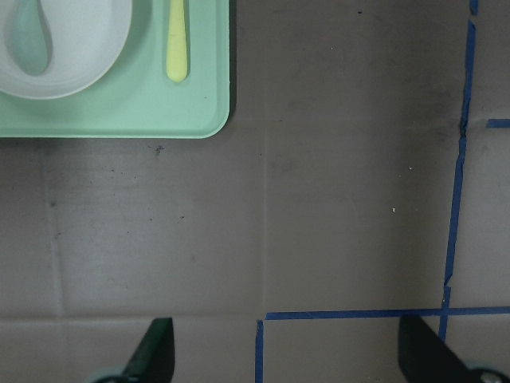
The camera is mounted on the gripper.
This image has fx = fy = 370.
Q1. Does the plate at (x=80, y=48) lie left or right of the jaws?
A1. left

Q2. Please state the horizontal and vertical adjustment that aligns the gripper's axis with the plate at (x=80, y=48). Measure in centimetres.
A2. left 20.1 / up 18.4

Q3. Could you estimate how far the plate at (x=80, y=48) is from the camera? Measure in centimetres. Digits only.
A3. 39.6

